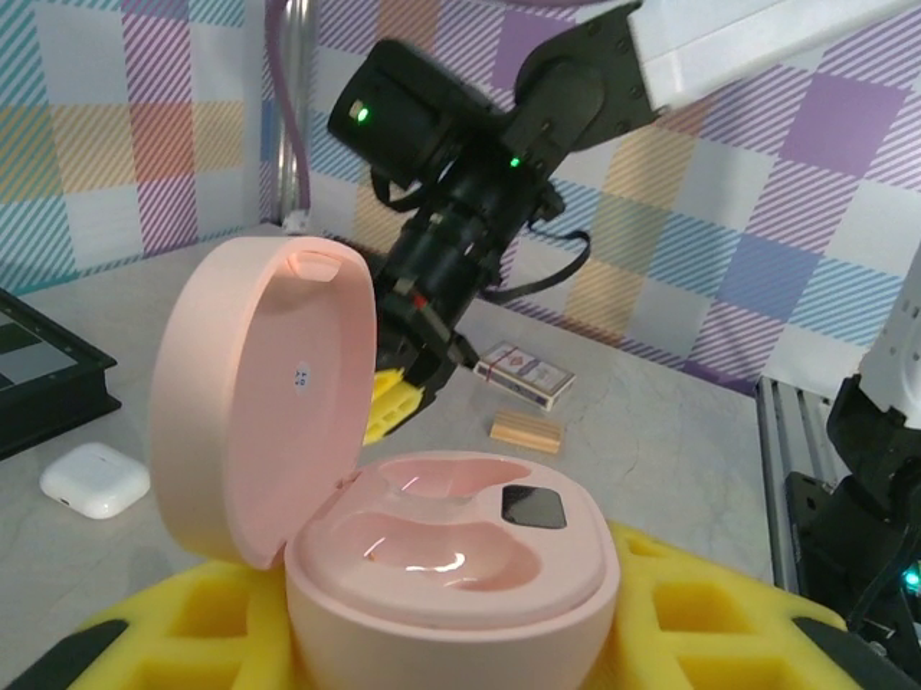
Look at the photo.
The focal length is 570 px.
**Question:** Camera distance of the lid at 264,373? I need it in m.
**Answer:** about 0.068 meters

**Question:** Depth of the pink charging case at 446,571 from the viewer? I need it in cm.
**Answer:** about 5.9 centimeters

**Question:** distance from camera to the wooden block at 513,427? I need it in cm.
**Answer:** about 49.1 centimeters

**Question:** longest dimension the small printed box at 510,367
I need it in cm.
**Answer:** about 8.7 centimeters

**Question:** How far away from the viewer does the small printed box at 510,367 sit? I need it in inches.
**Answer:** about 22.4 inches

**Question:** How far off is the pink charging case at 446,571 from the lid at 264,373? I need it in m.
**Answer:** about 0.031 meters

